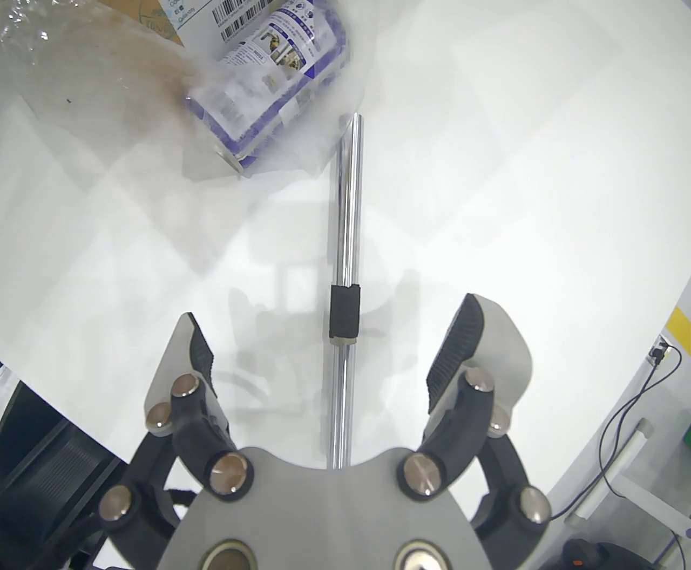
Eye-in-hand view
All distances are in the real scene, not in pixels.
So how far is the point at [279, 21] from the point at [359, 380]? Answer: Looks like 8.6 inches.
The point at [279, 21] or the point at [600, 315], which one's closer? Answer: That's the point at [279, 21].
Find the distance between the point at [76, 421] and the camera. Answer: The depth is 6.9 inches.
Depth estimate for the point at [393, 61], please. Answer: Roughly 6.6 inches.
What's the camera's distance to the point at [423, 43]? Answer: It's 6.6 inches away.
